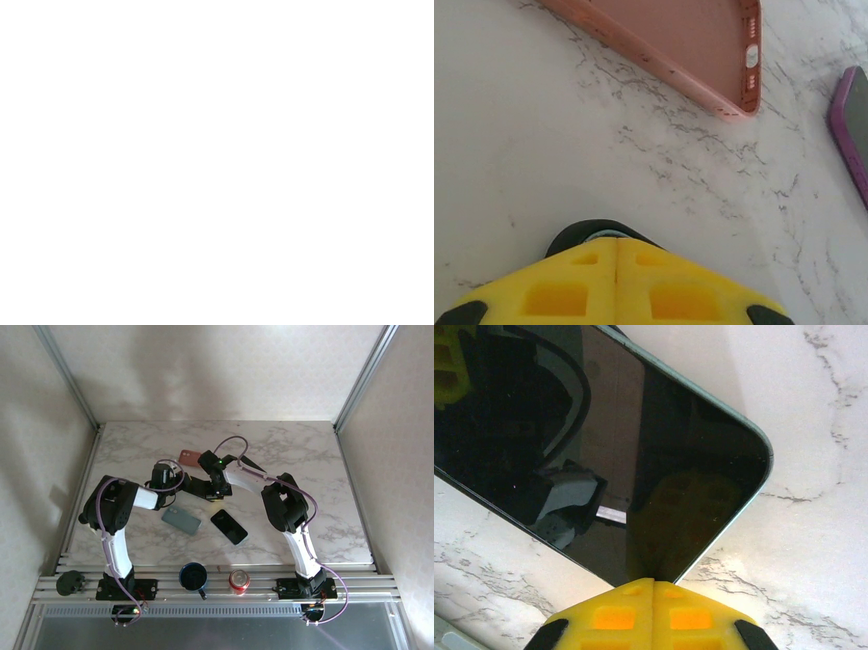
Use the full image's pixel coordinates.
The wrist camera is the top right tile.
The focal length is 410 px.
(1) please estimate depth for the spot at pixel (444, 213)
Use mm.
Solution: 86 mm
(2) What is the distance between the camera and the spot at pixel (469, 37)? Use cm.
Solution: 9.6 cm
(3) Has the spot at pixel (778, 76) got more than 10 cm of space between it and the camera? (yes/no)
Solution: Yes
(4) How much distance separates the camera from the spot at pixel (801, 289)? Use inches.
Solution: 7.8 in
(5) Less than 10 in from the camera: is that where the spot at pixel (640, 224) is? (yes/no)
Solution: Yes
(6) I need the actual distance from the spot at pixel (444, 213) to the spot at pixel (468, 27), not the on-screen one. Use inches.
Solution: 1.8 in
